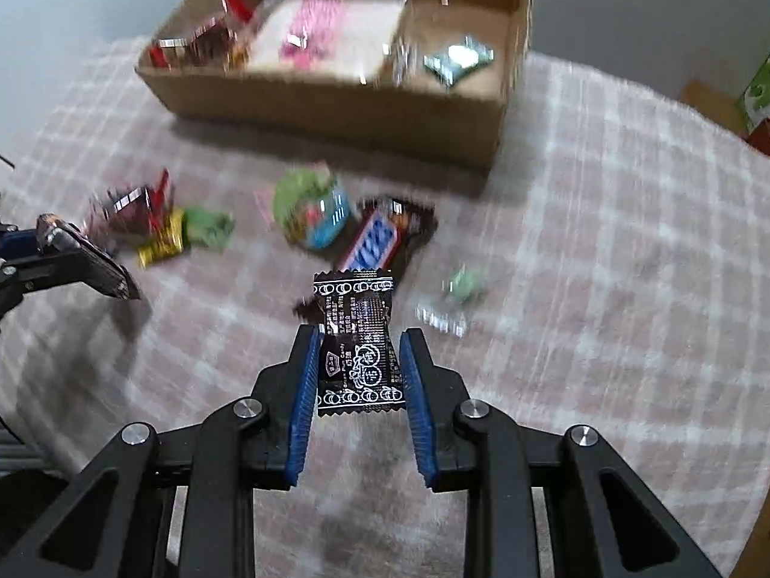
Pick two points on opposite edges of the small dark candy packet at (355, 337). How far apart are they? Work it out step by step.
Actual size ≈ 4.8 cm
Endpoints: (350, 270), (361, 411)
Size in the image = sqrt((361 - 350)^2 + (411 - 270)^2) = 141 px
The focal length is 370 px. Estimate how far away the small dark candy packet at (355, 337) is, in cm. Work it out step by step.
Depth = focal length * actual size / size in the image = 370 * 4.8 / 141 = 12.6 cm
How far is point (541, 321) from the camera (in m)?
0.170
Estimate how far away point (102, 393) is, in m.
0.197
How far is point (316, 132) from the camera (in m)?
0.229
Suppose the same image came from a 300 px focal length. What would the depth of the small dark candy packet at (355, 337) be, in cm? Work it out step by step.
Depth = focal length * actual size / size in the image = 300 * 4.8 / 141 = 10.2 cm
